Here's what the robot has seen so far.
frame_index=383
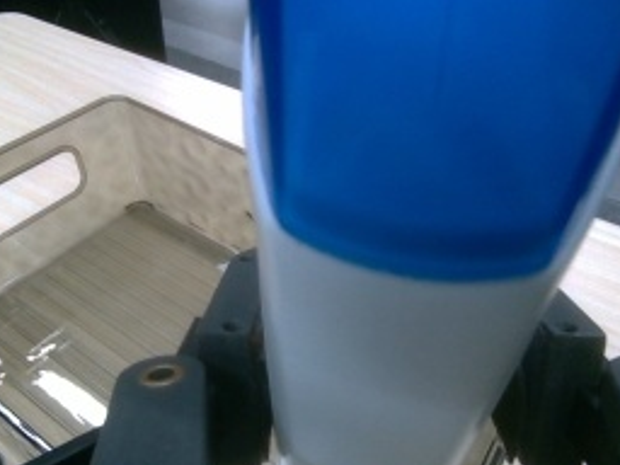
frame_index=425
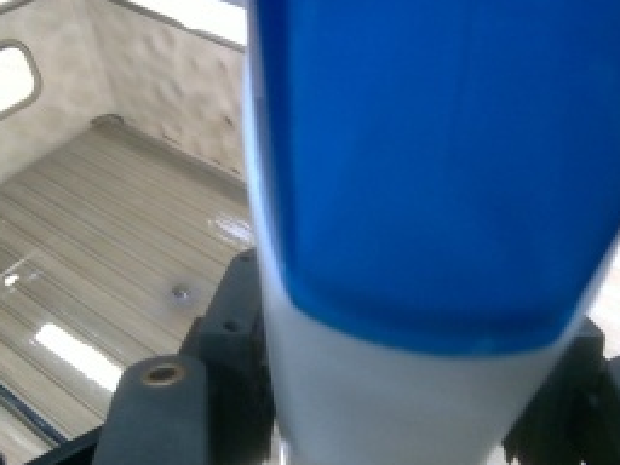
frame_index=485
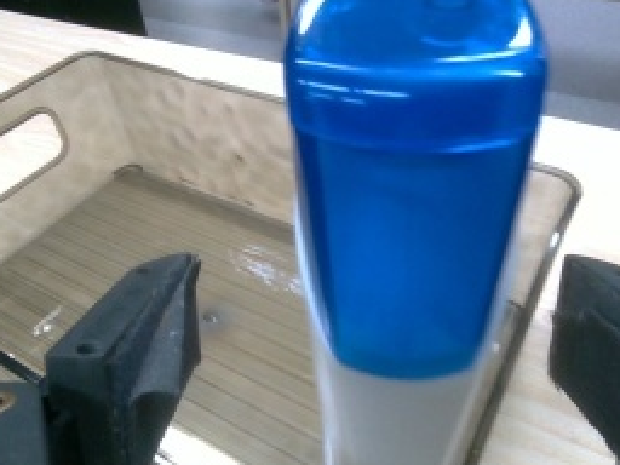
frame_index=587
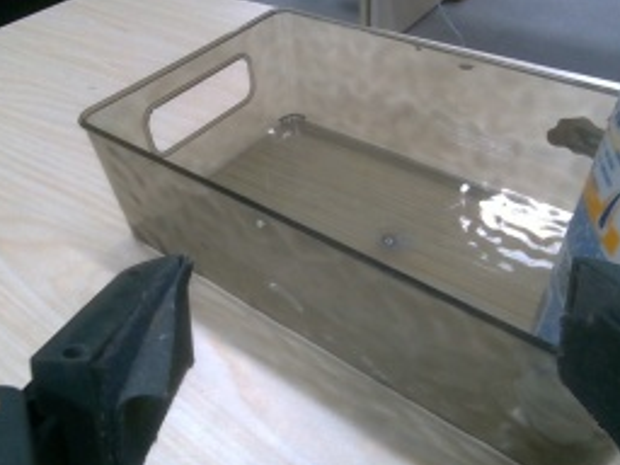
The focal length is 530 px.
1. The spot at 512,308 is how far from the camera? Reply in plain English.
Somewhere near 25.1 centimetres.
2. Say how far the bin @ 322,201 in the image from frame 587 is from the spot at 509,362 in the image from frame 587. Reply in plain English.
Somewhere around 17.4 centimetres.
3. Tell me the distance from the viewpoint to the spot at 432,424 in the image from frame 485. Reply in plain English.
That's 7.9 centimetres.
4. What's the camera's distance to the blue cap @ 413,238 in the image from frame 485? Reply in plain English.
That's 6.2 centimetres.
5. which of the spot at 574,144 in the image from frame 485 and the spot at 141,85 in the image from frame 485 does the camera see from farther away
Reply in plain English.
The spot at 574,144 in the image from frame 485 is farther.
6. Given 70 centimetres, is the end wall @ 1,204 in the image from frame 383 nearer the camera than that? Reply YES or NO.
YES
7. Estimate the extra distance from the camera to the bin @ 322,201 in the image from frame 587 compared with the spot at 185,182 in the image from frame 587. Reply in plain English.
Estimated 9.4 centimetres.
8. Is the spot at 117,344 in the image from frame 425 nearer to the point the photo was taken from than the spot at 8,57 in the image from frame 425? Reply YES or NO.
YES
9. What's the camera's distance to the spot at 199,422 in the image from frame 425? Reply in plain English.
6.1 centimetres.
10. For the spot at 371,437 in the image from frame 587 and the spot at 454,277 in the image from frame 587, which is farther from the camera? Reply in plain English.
The spot at 454,277 in the image from frame 587, it's more distant.
